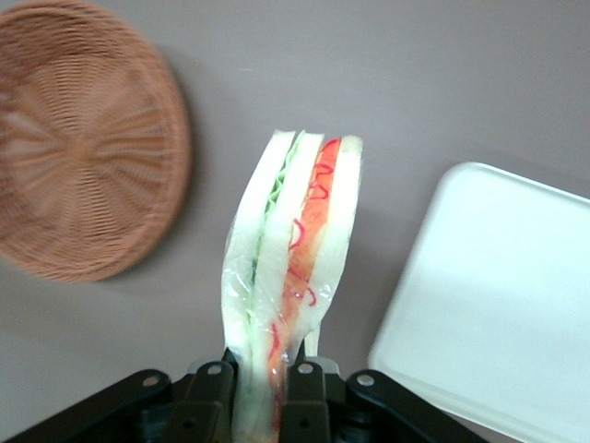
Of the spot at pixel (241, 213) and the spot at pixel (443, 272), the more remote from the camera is the spot at pixel (443, 272).
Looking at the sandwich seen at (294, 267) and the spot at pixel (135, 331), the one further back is the spot at pixel (135, 331).
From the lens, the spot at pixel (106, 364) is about 455 millimeters away.
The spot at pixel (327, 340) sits 411 millimeters from the camera.
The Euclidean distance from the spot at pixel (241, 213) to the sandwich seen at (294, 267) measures 30 millimeters.
